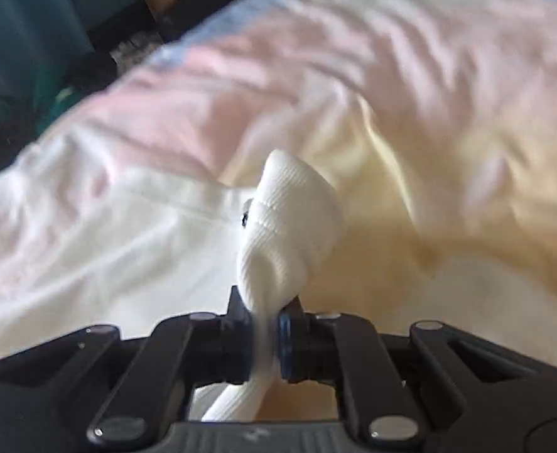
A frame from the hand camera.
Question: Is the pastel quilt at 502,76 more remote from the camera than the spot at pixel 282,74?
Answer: no

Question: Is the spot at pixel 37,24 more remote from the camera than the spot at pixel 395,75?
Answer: yes

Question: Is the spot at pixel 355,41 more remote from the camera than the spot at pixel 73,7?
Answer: no

